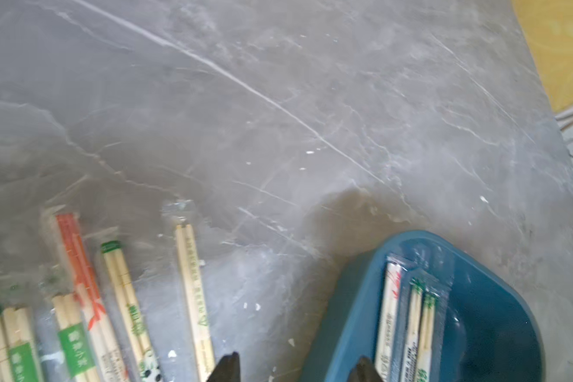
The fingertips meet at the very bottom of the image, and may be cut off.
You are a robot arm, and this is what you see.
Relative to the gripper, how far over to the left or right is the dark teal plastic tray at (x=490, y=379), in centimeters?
Right by 16.5 cm.
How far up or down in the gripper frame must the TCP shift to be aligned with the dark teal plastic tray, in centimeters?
Down by 13.4 cm.
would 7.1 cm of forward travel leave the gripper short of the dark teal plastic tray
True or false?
True.
